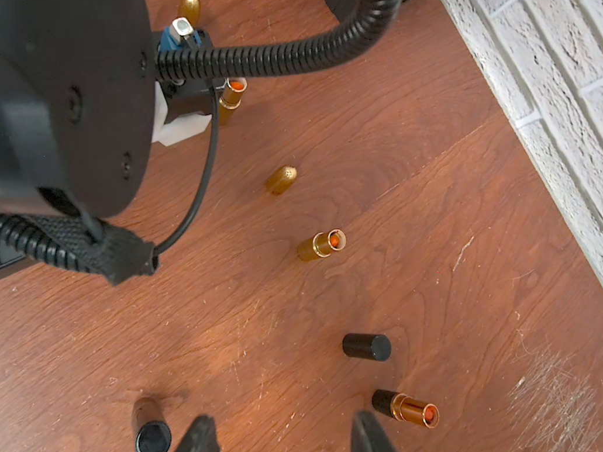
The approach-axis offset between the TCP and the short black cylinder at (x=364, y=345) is 7.3 inches.
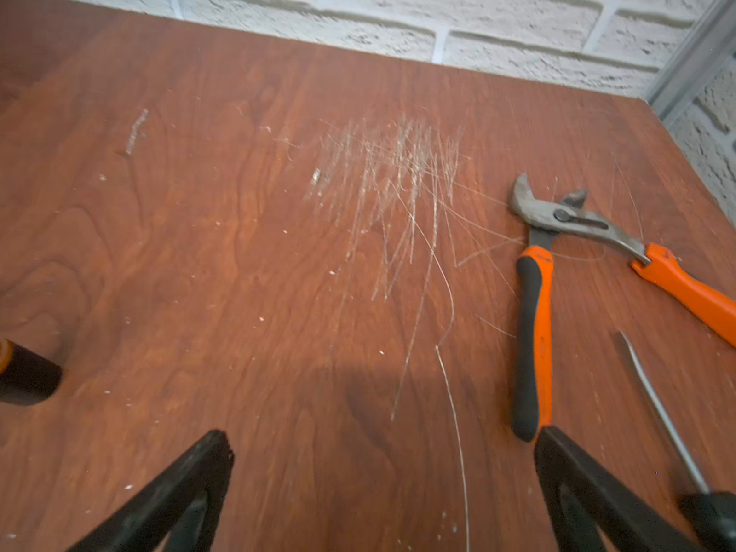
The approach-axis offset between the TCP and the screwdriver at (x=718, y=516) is 0.6 inches.
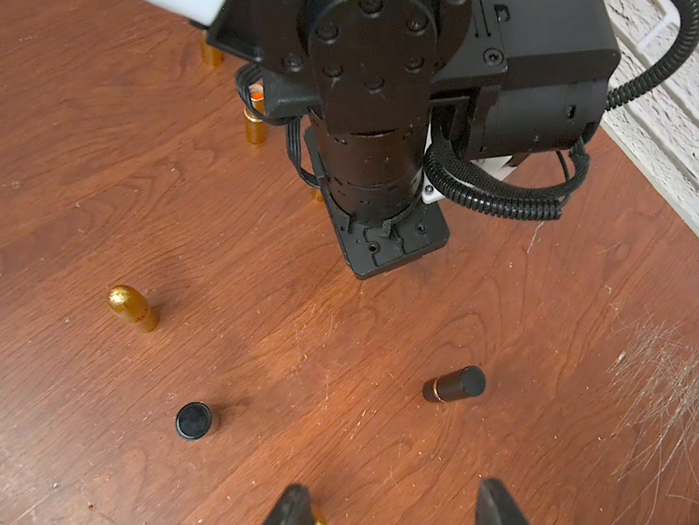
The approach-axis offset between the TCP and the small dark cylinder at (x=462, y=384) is 6.9 inches.
